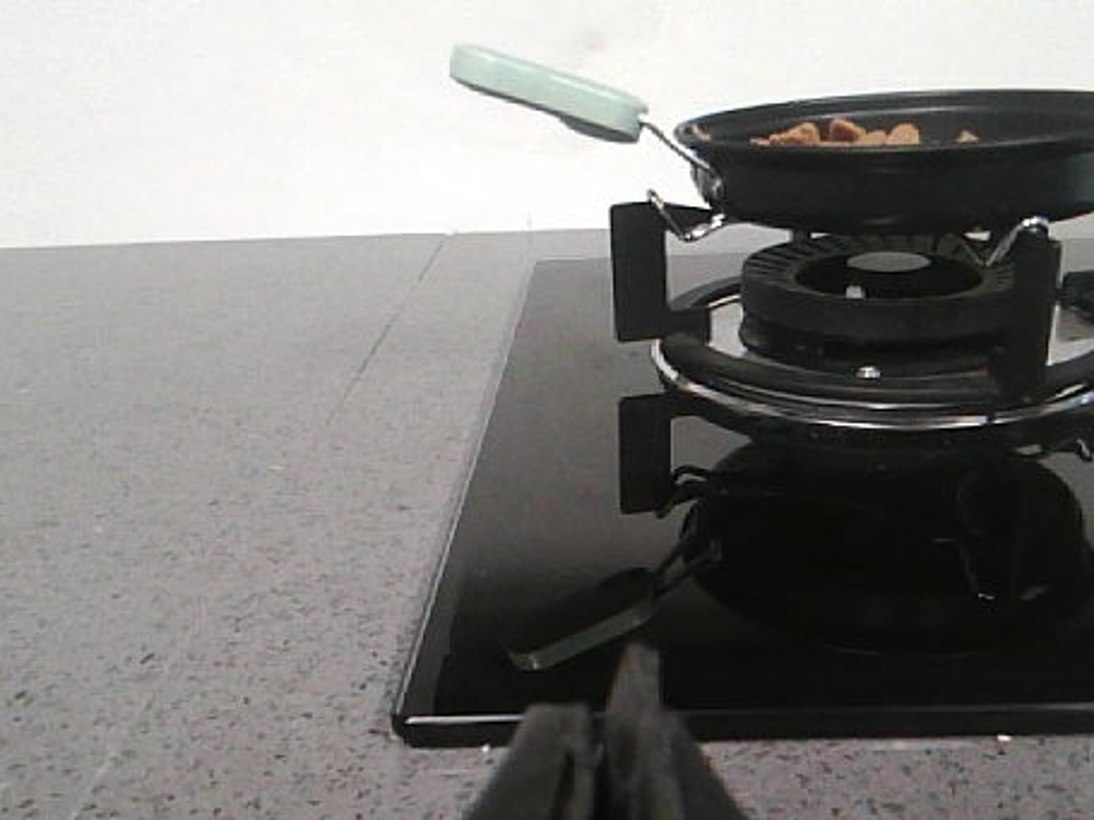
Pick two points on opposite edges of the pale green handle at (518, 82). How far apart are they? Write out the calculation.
Physical span ≈ 6.4 cm
Edge pixels: (450, 60), (641, 124)
Span in pixels = sqrt((641 - 450)^2 + (124 - 60)^2) = 201 px
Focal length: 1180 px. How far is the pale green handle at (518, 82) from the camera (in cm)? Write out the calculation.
Depth = focal length * physical span / span in pixels = 1180 * 6.4 / 201 = 37.6 cm
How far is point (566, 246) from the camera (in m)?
0.67
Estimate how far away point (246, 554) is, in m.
0.33
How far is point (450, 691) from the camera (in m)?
0.26
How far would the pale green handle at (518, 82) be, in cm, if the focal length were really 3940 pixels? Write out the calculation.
Depth = focal length * physical span / span in pixels = 3940 * 6.4 / 201 = 125.5 cm
